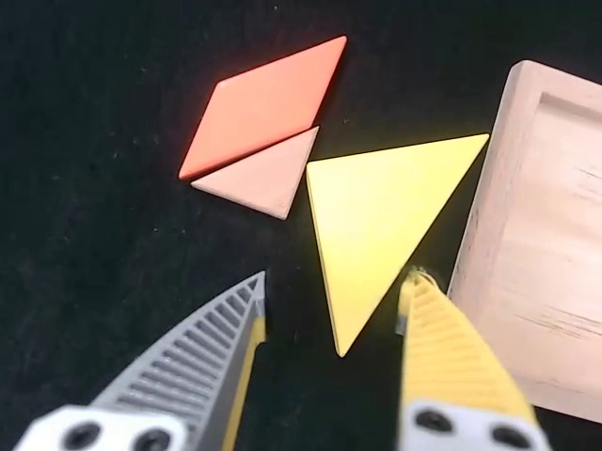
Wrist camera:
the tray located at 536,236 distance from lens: 159 mm.
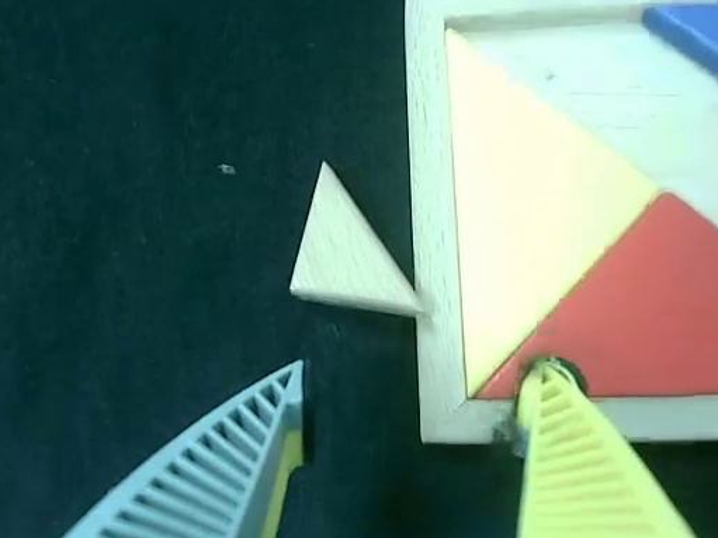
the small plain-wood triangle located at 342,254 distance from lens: 153 mm.
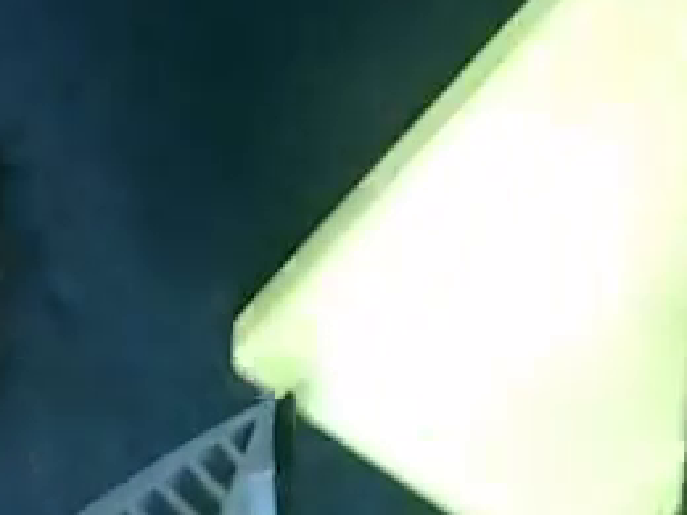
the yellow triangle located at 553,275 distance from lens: 123 mm.
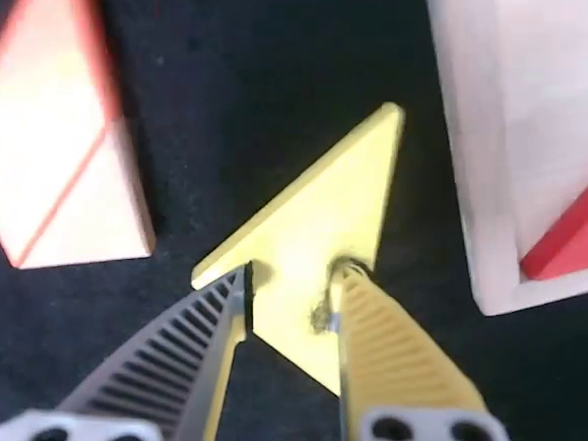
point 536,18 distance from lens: 90 mm.
